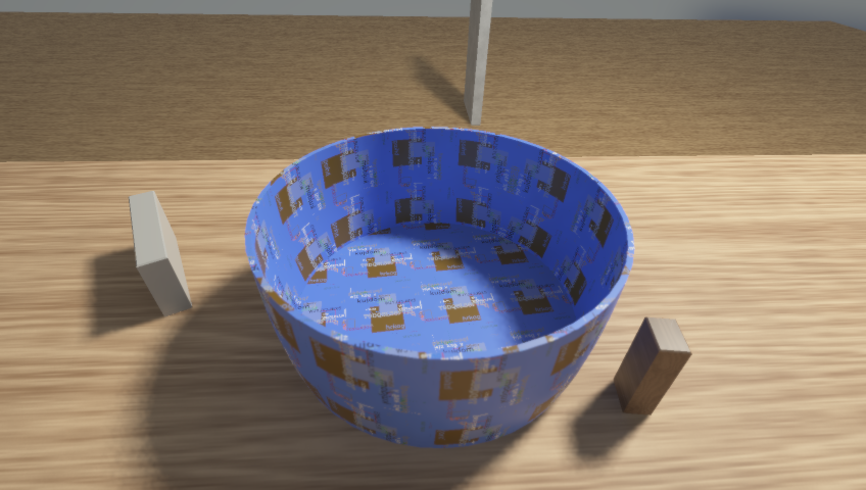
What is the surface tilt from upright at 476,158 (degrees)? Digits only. 1
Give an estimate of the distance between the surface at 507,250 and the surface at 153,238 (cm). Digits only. 24.7
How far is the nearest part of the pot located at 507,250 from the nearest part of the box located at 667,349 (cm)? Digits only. 1.6
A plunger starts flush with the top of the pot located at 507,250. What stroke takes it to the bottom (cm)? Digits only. 8.3
